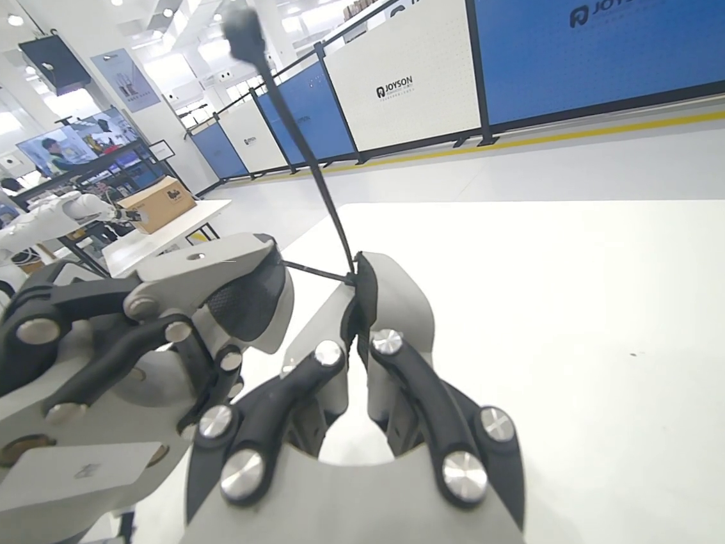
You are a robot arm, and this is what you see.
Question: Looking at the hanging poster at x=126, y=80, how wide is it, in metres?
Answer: The hanging poster at x=126, y=80: about 0.461 m.

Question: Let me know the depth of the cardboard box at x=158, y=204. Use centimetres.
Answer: Around 144.5 cm.

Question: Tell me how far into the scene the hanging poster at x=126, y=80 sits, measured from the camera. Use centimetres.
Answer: The depth is 414.0 cm.

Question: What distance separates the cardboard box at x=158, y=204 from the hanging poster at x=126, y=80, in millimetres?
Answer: My estimate is 4412 mm.

